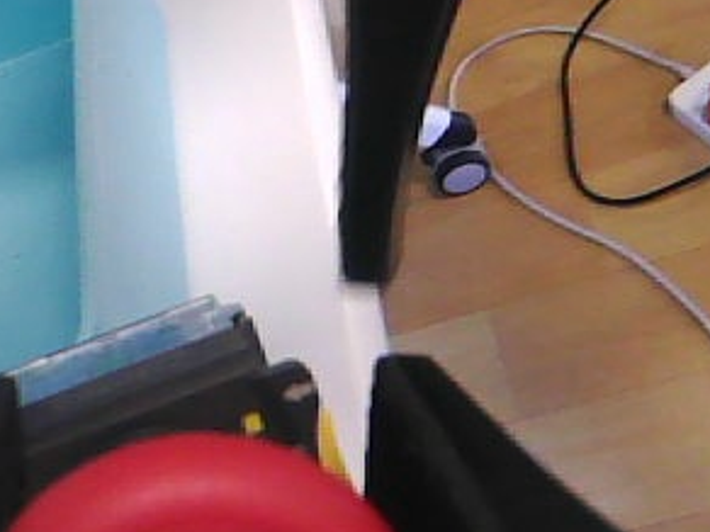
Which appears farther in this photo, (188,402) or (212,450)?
(188,402)

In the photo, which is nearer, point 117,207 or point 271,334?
point 117,207

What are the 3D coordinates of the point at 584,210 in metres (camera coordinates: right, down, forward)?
(0.231, -0.058, 1.247)

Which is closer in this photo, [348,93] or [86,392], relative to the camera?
[86,392]

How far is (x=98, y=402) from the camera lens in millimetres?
121

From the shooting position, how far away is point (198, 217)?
439 millimetres

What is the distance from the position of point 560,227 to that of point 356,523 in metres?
1.175

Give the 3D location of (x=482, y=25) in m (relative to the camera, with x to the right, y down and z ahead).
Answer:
(0.148, -0.278, 1.386)

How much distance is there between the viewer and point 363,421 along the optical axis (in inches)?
15.25

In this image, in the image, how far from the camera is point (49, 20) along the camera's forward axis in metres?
0.509

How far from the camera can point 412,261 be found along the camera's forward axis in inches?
50.63

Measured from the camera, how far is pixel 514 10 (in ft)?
4.528

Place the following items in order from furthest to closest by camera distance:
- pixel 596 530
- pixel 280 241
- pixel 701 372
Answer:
pixel 701 372
pixel 280 241
pixel 596 530

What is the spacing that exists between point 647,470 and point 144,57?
803 millimetres

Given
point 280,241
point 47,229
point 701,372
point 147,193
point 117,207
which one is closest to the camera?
point 117,207

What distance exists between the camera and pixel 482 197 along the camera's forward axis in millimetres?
1294

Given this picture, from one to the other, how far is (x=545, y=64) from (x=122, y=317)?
1.082 metres

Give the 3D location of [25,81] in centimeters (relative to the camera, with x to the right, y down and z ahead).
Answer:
(-14.3, -8.0, 50.3)

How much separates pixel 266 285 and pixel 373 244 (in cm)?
26.6

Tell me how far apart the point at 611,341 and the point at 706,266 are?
115 millimetres

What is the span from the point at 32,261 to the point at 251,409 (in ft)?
1.145

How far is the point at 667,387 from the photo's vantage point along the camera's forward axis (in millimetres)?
1146

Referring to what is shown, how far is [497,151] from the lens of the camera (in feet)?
4.295
